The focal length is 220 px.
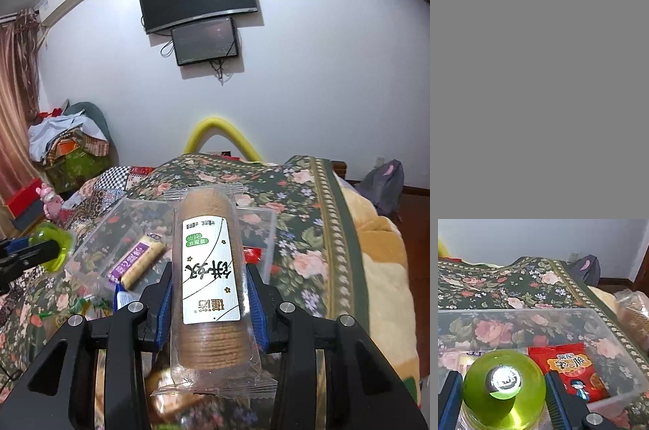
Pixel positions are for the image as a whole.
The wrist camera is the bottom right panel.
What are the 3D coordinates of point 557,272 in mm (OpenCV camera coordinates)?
(42, -146, 621)

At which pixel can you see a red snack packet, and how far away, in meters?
(571, 372), 0.291 meters

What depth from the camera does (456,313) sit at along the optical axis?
0.835 ft

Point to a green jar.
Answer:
(504, 393)

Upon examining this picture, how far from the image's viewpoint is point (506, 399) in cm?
9.4

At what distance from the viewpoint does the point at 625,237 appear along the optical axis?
190.3 centimetres

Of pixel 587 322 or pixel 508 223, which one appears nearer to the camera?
pixel 587 322

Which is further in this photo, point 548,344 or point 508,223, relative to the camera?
point 508,223

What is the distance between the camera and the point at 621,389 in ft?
0.947

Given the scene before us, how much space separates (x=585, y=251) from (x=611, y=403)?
1758 mm

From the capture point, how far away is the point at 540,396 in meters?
0.108

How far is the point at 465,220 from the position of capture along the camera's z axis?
1.199 metres

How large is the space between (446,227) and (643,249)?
73.04 inches

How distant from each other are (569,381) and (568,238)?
5.105ft

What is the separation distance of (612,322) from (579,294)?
0.123 meters

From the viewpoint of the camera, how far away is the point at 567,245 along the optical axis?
1.681 metres

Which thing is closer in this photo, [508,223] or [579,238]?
[508,223]

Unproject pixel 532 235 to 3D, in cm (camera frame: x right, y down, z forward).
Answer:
(-6.2, -63.0, 148.6)

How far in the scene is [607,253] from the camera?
1.936 m
